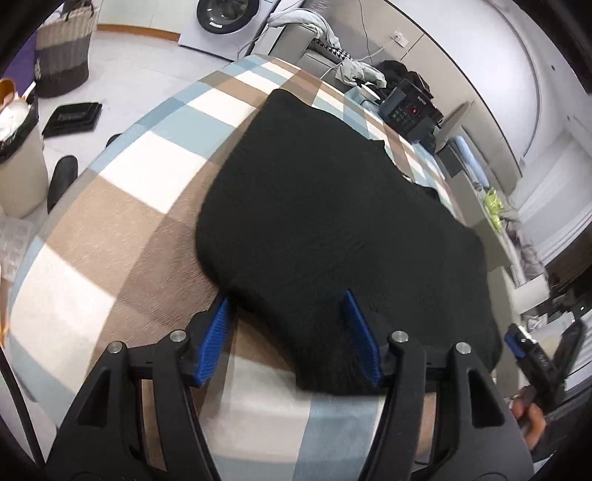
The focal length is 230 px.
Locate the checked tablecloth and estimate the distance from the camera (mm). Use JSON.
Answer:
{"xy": [122, 229], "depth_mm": 127}

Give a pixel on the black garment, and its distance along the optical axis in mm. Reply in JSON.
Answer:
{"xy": [333, 222], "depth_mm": 196}

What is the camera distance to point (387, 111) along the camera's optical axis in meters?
0.948

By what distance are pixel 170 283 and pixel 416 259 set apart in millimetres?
247

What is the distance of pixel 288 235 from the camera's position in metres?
0.171

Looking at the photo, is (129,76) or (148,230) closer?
(148,230)

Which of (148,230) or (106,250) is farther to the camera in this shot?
(148,230)

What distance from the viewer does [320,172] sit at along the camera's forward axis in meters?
0.222

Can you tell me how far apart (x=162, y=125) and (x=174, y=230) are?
12.5 cm

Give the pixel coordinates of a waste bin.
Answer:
[19,163]

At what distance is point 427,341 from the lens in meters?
0.185

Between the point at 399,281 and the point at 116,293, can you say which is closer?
the point at 116,293

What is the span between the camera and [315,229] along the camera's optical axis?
184 mm

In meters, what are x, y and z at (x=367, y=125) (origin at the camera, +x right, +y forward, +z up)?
(0.180, 0.473, 0.252)

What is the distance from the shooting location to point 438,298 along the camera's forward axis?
0.738 ft

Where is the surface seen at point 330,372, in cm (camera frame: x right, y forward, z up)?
(2.7, 13.3, -9.4)

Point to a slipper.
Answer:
(61, 178)

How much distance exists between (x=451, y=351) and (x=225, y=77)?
414 millimetres

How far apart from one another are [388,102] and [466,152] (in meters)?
2.137

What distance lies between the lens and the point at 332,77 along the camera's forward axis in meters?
1.341

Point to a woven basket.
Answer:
[65, 56]

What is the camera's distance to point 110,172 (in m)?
0.139
